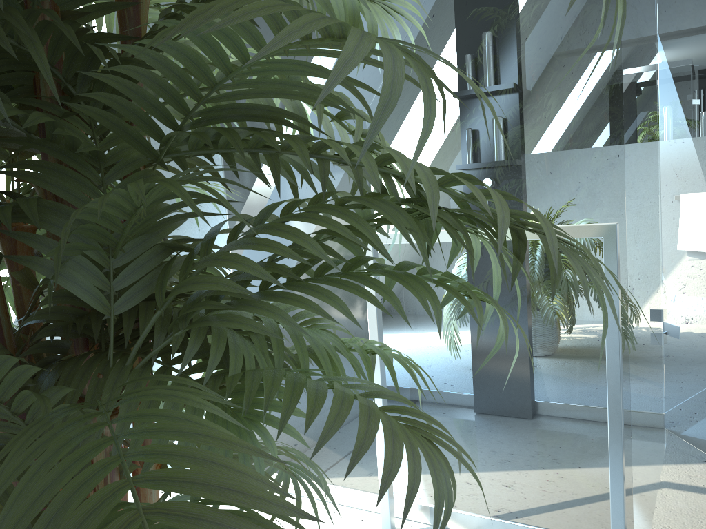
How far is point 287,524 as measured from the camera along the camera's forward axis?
183 centimetres

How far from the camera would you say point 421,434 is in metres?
0.44

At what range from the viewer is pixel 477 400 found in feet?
5.44

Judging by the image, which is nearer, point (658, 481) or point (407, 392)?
point (407, 392)

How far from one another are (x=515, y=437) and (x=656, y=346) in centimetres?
104

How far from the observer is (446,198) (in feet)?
5.37

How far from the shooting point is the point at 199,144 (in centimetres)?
55

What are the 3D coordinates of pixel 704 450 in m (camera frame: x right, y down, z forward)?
(1.22, 0.65, 2.12)

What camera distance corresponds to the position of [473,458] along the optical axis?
1.69m

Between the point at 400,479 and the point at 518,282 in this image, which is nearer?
the point at 518,282

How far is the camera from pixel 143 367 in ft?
1.70

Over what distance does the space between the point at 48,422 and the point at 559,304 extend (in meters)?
1.34

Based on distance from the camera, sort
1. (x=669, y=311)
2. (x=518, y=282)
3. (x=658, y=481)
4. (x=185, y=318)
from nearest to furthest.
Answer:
(x=185, y=318), (x=518, y=282), (x=658, y=481), (x=669, y=311)

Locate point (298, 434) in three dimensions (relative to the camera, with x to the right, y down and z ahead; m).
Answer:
(-0.05, 0.15, 0.55)

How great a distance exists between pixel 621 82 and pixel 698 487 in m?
1.30

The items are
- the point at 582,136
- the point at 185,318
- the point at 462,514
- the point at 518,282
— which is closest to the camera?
the point at 185,318

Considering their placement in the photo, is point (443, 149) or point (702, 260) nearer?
point (443, 149)

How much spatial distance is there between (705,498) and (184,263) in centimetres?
189

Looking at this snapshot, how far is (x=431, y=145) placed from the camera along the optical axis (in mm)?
1641

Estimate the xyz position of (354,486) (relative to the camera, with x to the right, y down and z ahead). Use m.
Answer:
(0.00, 0.69, 1.90)

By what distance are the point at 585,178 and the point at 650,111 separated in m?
1.04

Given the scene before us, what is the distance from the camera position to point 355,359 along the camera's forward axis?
60 centimetres

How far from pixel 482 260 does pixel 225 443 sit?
1333mm
